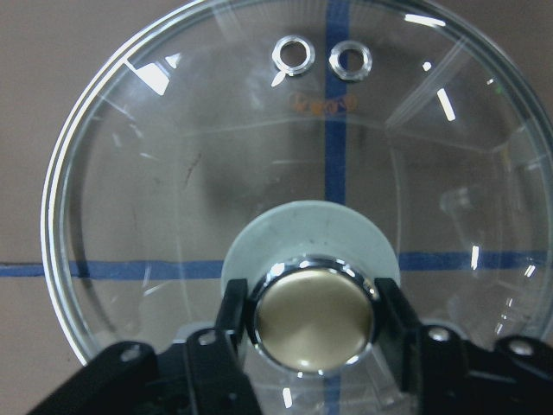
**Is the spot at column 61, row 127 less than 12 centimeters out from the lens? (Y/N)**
N

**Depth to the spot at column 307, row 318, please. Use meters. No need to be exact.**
0.13 meters

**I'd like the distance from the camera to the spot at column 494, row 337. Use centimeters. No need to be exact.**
21 centimeters

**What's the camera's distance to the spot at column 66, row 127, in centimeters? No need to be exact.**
18 centimeters

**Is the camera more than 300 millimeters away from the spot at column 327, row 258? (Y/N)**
N

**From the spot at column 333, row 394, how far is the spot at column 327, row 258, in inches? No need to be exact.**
5 inches

